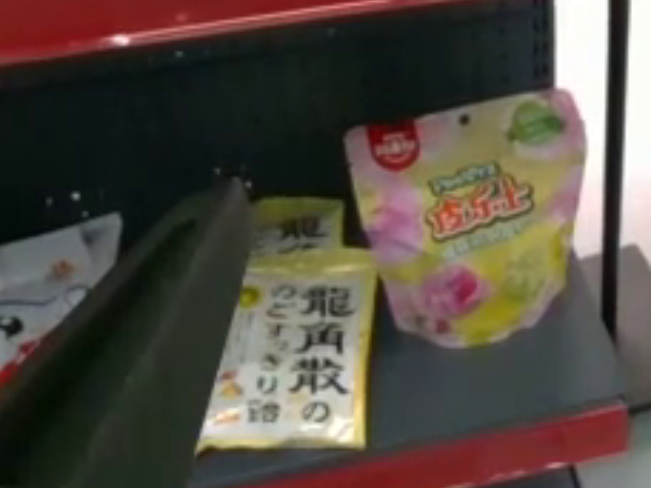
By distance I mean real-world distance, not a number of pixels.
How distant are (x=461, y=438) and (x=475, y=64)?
33.2cm

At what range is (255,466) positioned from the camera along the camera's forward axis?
0.704 meters

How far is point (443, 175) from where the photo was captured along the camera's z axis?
0.662m

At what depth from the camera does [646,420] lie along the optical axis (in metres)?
1.193

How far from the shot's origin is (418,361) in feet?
2.460

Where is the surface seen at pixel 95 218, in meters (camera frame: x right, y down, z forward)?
(-0.191, -0.022, 0.884)

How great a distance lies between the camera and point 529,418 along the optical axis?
27.19 inches

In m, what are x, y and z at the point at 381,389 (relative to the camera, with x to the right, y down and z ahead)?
(0.046, 0.113, 0.736)

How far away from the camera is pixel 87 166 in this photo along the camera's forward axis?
87.1 centimetres

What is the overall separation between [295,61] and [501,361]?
302mm

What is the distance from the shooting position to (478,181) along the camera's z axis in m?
0.664

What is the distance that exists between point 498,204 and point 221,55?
0.272 m

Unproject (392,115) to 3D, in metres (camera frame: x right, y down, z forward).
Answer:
(0.064, -0.115, 0.854)

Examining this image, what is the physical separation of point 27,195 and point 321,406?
345mm

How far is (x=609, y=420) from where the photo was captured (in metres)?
0.692

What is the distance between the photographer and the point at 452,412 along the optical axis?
0.708m
